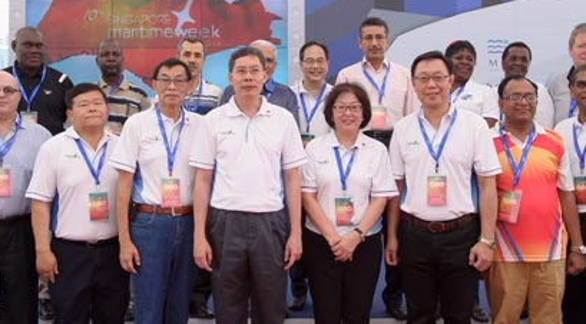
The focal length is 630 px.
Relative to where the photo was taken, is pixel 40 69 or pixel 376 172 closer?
pixel 376 172

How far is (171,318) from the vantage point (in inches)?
107

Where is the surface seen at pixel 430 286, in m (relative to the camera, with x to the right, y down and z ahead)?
(0.59, 0.53, 2.69)

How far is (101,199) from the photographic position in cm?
268

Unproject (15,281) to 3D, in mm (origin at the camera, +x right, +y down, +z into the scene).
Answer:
(-1252, 539, 2780)

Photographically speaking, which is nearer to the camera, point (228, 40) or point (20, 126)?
point (20, 126)

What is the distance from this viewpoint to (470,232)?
265 centimetres

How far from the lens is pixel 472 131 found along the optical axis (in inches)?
105

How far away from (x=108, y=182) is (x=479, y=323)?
205 centimetres

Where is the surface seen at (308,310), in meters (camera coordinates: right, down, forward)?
(0.09, 0.84, 3.52)

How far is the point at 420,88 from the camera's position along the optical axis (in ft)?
8.97

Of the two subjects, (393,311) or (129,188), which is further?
(393,311)

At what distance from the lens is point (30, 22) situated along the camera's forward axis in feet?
17.5

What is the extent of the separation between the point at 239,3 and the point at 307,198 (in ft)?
10.1

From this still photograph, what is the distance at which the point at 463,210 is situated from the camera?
104 inches

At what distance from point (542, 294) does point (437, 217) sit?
57cm

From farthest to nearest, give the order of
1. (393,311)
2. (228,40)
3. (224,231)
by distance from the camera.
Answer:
1. (228,40)
2. (393,311)
3. (224,231)

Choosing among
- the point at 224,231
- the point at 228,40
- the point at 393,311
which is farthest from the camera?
the point at 228,40

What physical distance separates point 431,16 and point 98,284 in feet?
13.3

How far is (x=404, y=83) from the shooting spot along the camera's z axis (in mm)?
3470

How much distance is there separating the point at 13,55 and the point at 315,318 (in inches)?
147

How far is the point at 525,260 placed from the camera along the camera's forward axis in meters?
2.68

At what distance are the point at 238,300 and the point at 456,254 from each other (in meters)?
0.94
